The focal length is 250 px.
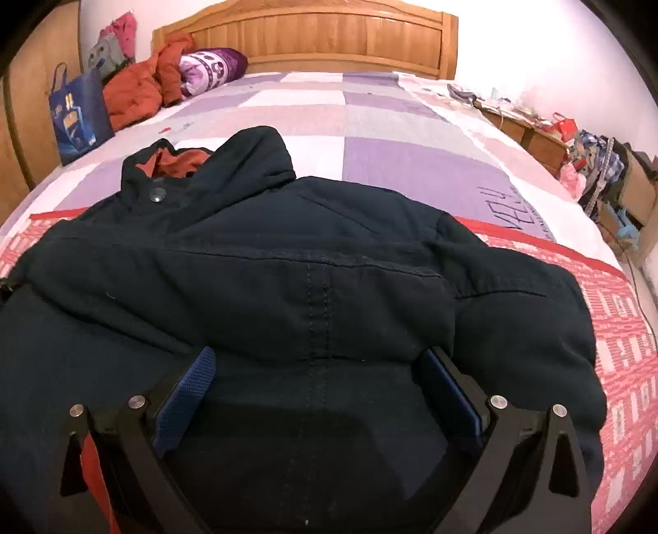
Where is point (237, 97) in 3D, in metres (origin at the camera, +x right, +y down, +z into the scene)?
(-0.316, -0.657, 0.718)

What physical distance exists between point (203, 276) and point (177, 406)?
60 mm

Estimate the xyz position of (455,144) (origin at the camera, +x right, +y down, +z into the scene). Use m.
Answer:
(0.277, -0.280, 0.429)

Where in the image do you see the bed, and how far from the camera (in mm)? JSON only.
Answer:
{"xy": [411, 123], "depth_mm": 493}

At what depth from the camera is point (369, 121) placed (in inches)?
18.32

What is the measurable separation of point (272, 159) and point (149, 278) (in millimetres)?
156

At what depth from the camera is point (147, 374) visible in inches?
4.13

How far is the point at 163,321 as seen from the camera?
113 millimetres

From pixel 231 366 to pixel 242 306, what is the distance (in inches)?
1.25

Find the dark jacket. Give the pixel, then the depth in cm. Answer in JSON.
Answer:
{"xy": [287, 267], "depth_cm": 10.5}

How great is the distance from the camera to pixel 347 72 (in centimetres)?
114.9

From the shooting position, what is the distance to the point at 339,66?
113.6cm

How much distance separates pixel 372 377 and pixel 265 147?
0.708 feet

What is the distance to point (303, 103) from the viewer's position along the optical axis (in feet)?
1.906

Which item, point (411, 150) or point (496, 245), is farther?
point (411, 150)

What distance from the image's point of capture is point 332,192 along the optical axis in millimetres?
197

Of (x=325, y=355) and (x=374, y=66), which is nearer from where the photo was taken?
(x=325, y=355)

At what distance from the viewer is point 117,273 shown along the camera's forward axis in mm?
112

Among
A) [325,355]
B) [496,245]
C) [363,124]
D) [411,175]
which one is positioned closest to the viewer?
[325,355]
